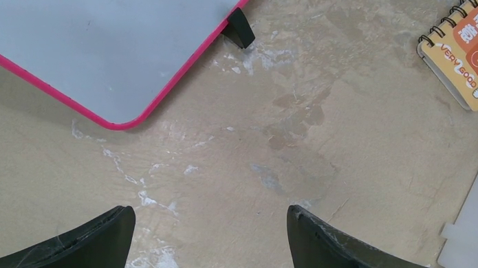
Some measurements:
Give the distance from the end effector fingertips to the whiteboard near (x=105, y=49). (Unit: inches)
approximately 5.3 in
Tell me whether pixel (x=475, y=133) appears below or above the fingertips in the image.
above
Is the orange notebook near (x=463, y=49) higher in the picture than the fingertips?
yes
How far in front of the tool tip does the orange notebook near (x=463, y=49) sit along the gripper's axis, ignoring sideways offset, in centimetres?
approximately 16.4 cm
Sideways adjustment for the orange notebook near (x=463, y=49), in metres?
right by 0.218 m
